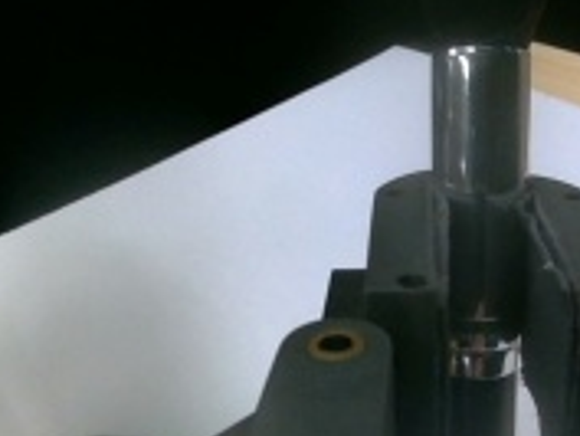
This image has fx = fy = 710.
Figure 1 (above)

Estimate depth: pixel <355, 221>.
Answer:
around 17.4 in
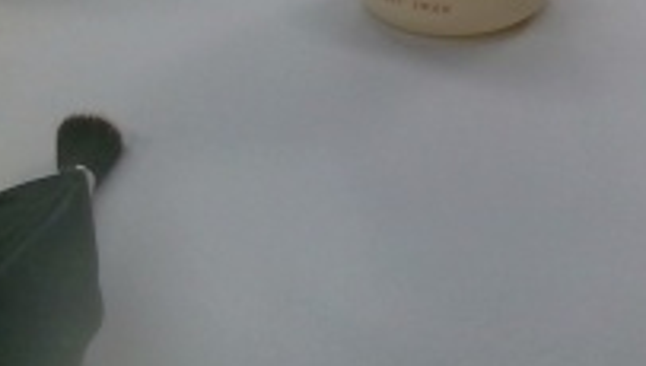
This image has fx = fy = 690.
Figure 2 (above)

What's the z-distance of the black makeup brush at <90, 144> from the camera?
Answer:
around 10.6 in
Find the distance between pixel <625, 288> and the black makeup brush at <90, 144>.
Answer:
around 7.8 in
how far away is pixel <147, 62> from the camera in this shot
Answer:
around 13.5 in
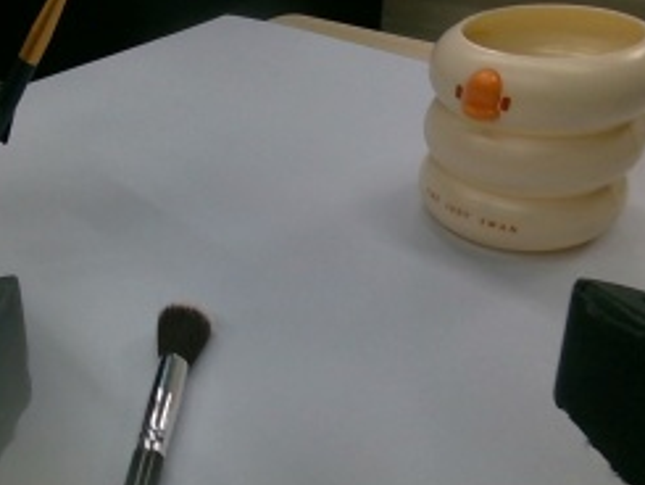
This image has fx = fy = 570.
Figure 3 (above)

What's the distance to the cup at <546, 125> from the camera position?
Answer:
around 10.5 in
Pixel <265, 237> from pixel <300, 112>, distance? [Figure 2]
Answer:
around 2.9 in
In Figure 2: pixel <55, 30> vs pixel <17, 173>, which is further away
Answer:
pixel <55, 30>
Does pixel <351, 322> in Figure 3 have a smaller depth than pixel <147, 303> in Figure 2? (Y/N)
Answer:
N
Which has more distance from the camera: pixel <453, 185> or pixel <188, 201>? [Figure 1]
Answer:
pixel <188, 201>
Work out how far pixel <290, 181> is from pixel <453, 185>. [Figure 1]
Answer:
around 16.3 in
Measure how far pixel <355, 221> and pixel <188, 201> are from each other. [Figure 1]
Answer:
around 5.4 in
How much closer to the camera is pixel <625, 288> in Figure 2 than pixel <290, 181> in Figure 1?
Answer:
11.5 in
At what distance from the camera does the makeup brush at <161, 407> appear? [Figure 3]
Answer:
around 8.7 in
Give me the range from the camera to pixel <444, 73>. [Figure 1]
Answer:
around 3.5 in
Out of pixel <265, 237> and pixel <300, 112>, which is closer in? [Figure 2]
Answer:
pixel <265, 237>
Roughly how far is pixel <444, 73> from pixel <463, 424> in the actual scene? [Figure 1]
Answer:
around 1.9 in
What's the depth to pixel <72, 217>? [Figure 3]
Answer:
around 13.8 in
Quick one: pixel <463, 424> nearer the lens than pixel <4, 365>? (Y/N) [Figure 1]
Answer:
Y
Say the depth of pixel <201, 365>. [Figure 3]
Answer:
around 9.9 in
